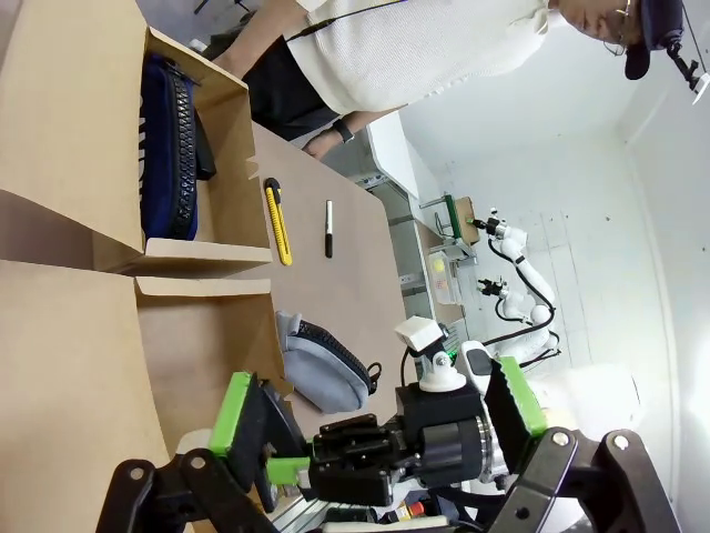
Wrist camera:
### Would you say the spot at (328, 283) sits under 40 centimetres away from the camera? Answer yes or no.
no

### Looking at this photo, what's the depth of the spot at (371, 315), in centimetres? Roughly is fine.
about 93 centimetres

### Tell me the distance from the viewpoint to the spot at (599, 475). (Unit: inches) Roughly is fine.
about 3 inches

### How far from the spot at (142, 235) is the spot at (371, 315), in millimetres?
about 682 millimetres

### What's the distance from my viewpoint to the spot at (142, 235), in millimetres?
about 295 millimetres

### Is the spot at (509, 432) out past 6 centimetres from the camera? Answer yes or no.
yes

